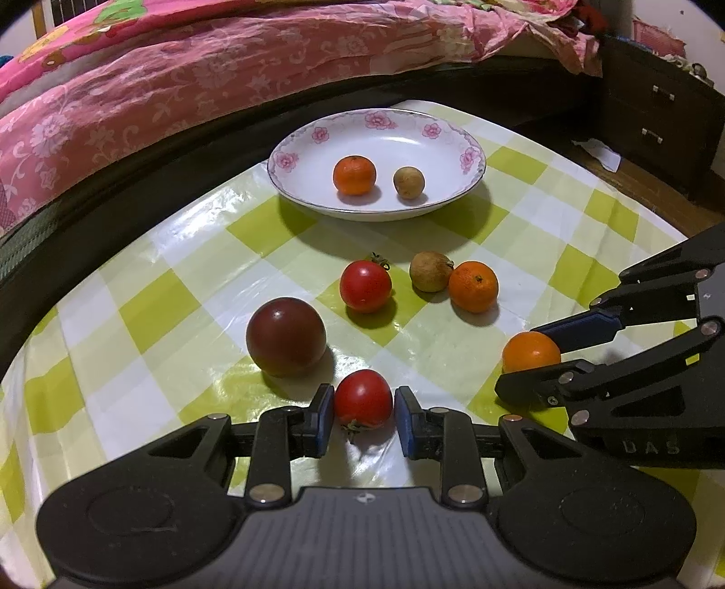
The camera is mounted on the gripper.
[request] Which of the spot at (227, 247) or the spot at (157, 419) is the shorter distance from the camera?
[reply] The spot at (157, 419)
[request] I'd like the distance from the camera to the spot at (195, 107). Round it.
[reply] 10 inches
[request] What is the distance between the camera and the spot at (150, 383)? Round it.
[reply] 7 inches
[request] Compared with the spot at (103, 240), is the spot at (612, 317) closer to the camera?
[reply] Yes
[request] Work out how far the spot at (150, 383) is from the spot at (195, 107). Round it.
[reply] 10 inches
